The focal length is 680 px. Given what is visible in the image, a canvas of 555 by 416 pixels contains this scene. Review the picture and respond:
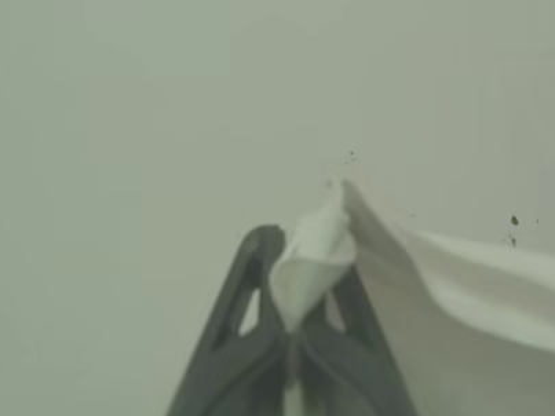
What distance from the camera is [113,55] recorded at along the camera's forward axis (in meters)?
0.322

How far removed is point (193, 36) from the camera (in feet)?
1.066

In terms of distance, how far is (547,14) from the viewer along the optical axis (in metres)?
0.331

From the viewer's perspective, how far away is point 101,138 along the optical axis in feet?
1.061

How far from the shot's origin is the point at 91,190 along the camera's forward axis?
0.324 meters

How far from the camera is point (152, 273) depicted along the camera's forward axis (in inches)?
13.11

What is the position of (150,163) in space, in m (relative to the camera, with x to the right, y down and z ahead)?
(-0.060, -0.022, 0.328)

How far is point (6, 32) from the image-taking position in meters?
0.320

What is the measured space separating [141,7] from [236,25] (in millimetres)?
45

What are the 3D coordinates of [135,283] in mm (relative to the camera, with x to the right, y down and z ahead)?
(-67, 36, 331)

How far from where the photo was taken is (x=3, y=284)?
323 millimetres

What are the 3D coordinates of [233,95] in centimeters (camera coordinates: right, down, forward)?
(-2.0, -5.5, 33.2)

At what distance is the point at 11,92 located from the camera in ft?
1.060

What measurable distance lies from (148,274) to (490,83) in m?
0.195
